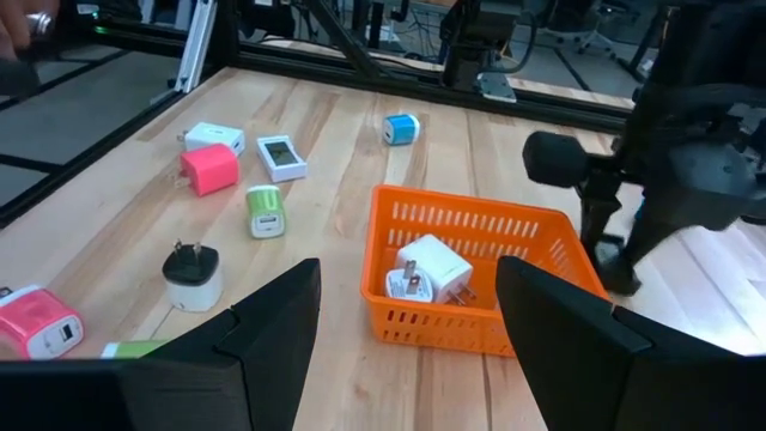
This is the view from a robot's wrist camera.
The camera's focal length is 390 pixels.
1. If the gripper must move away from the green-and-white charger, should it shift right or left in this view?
right
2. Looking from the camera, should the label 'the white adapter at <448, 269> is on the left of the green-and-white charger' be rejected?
yes
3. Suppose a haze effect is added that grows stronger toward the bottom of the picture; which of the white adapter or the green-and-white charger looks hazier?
the white adapter
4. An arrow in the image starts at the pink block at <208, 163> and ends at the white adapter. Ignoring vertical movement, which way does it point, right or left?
right
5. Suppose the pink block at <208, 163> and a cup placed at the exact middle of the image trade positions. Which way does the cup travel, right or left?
left
